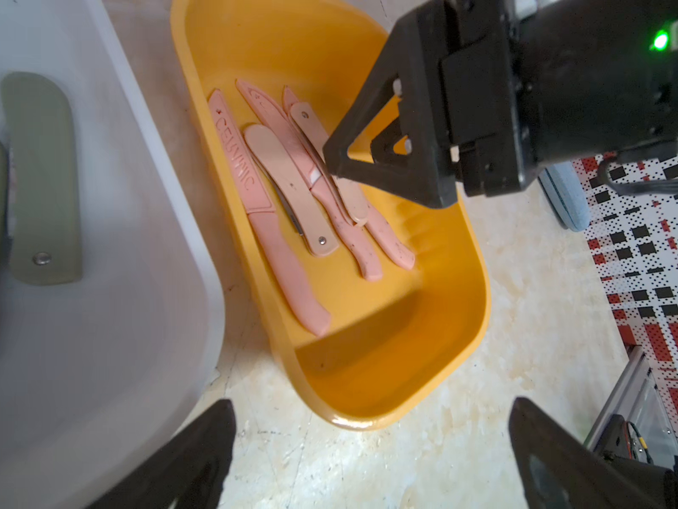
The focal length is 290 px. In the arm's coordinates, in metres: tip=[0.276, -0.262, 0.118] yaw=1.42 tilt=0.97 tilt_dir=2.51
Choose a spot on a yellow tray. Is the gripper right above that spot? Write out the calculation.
Yellow tray: pixel (410, 322)
Where the gripper would land: (316, 400)
Error right in the picture ≈ 0.107 m
Error up in the picture ≈ 0.045 m
Picture right, in the arm's axes = (cos(yaw), sin(yaw)) = (cos(1.42), sin(1.42)) = (0.150, 0.989)
Picture up, in the arm's axes = (-sin(yaw), cos(yaw)) = (-0.989, 0.150)
Move = error right · picture right + error up · picture up = 0.107 · (0.150, 0.989) + 0.045 · (-0.989, 0.150) = (-0.028, 0.113) m
Goal = tip + move = (0.276, -0.262) + (-0.028, 0.113) = (0.248, -0.149) m
Distance to move = √((-0.028)² + 0.113²) = 0.116 m
Lined up (within 0.02 m)? 0.116 ≥ 0.02, so no
